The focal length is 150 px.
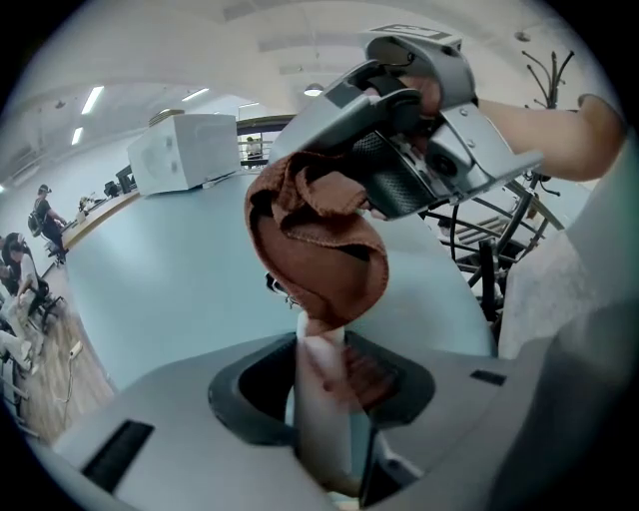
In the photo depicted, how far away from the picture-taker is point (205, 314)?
0.12m

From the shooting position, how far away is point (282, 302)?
133mm

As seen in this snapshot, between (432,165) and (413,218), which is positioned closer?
(432,165)

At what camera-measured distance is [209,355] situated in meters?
0.07

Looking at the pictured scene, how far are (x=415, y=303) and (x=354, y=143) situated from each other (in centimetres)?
15.9

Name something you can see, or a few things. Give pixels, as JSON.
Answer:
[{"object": "pale stem", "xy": [322, 399]}]

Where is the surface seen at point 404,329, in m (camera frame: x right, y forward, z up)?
(0.075, 0.115, -0.064)

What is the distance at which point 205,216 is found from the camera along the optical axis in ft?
0.86

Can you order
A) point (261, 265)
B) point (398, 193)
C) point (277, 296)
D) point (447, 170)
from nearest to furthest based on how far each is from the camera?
point (447, 170)
point (398, 193)
point (277, 296)
point (261, 265)

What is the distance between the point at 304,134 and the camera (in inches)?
3.70

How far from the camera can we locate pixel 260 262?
0.17m

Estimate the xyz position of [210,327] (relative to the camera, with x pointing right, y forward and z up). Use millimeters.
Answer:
(-94, 107, -61)

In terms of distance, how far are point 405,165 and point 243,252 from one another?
0.20 m

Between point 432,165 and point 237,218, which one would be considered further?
point 237,218

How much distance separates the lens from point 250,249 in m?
0.19

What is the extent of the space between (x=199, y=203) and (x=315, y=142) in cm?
38.7

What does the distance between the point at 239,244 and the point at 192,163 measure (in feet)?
1.43

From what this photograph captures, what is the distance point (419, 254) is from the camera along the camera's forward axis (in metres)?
0.20
